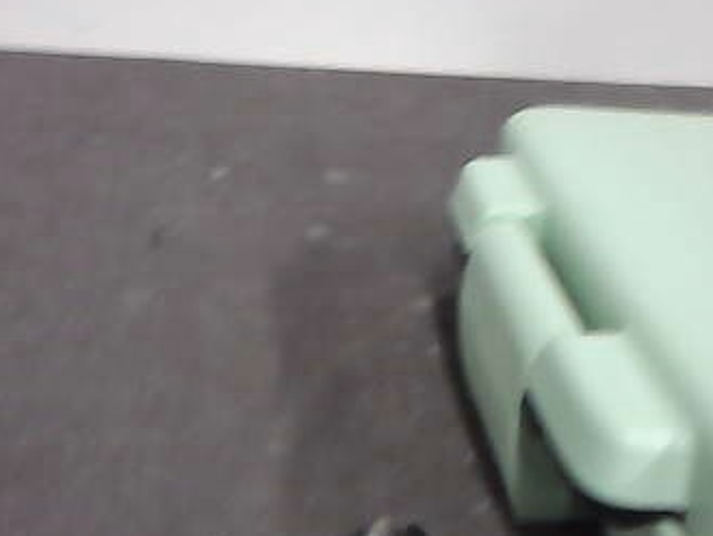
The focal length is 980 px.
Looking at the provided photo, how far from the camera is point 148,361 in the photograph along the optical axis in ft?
1.224

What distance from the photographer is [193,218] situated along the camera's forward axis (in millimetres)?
484

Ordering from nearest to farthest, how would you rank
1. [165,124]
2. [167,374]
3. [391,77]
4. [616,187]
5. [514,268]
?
1. [514,268]
2. [616,187]
3. [167,374]
4. [165,124]
5. [391,77]

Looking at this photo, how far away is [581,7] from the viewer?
727 millimetres

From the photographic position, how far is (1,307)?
397mm

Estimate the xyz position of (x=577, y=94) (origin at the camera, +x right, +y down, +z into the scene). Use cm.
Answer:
(15.9, -12.5, 71.3)

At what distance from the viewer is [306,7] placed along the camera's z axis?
0.698m

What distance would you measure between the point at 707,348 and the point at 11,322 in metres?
0.264

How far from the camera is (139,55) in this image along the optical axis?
695mm

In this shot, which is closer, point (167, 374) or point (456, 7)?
point (167, 374)

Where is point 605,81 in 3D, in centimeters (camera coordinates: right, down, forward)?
(19.0, -14.2, 75.5)

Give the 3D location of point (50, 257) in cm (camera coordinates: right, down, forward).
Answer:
(-13.3, -0.4, 43.6)

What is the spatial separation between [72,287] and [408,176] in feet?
0.681

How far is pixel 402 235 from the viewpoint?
1.594 ft

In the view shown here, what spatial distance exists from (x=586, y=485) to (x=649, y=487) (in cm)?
1.5

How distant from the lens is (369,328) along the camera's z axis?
407 mm

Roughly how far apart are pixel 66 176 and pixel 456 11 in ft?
1.084

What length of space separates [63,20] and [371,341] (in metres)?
0.397

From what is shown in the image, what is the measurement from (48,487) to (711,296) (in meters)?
0.208

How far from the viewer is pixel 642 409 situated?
0.236 m

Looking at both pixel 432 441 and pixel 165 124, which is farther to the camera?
pixel 165 124

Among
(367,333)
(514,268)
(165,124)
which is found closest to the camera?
(514,268)
